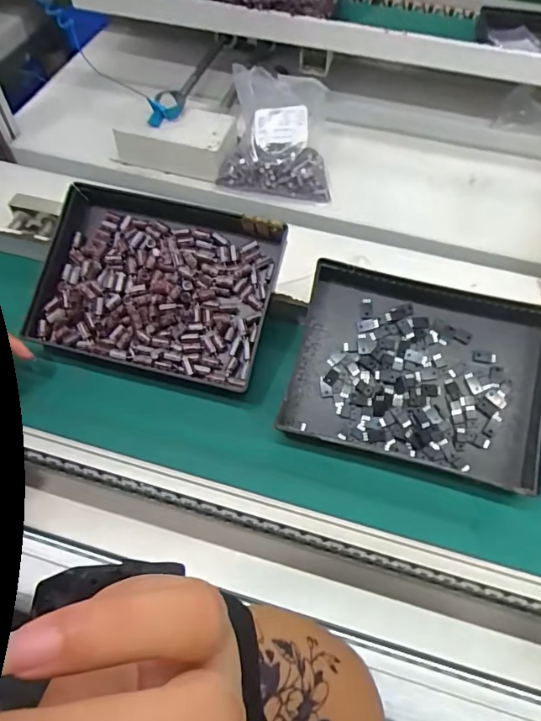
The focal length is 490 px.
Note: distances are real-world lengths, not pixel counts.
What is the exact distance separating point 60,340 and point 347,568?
369 mm

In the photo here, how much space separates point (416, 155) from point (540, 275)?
12.26 inches

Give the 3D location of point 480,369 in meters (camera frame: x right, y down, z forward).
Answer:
(0.195, 0.008, 0.457)

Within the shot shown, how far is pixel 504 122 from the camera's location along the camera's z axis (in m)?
0.949

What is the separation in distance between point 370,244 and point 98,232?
427mm

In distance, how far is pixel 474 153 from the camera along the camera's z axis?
0.892 m

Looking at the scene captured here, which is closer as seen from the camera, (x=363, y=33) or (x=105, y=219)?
(x=105, y=219)

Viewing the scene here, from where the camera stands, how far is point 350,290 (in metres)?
0.493

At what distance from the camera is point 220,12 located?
0.870 metres

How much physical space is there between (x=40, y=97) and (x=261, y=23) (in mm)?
452

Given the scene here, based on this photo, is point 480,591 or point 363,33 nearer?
point 480,591

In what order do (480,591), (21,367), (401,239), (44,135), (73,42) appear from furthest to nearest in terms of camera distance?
(73,42) → (44,135) → (401,239) → (21,367) → (480,591)

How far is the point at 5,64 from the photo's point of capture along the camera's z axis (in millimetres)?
1317

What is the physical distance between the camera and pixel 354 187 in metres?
0.880

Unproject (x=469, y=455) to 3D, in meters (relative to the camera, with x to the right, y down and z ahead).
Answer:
(0.177, 0.084, 0.439)

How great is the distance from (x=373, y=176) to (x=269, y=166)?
20.2cm

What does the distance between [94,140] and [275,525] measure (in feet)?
2.458

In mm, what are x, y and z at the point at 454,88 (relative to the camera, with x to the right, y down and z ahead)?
(361, -535, 968)

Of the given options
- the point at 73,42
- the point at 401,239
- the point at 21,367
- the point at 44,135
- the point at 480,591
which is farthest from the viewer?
the point at 73,42

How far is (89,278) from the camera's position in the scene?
501mm

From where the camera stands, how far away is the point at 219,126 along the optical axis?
837 millimetres

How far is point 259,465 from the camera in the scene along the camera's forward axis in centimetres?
46.2

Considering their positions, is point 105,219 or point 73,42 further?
point 73,42
